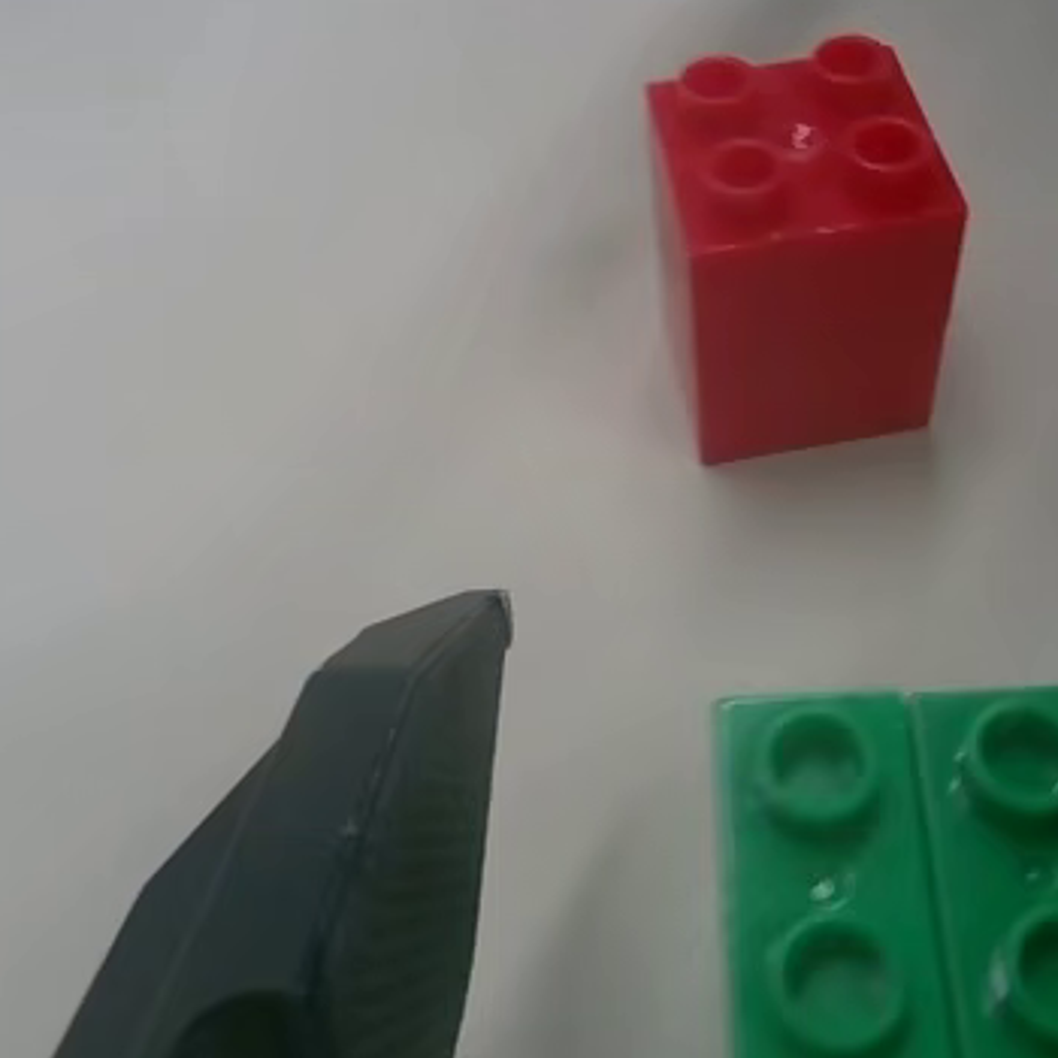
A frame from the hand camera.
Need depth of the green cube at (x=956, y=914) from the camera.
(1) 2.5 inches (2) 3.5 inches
2
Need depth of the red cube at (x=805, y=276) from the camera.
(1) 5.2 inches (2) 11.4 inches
1
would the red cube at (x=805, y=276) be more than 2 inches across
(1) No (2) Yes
1
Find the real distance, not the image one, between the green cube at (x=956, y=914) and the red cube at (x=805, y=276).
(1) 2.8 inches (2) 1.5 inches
1
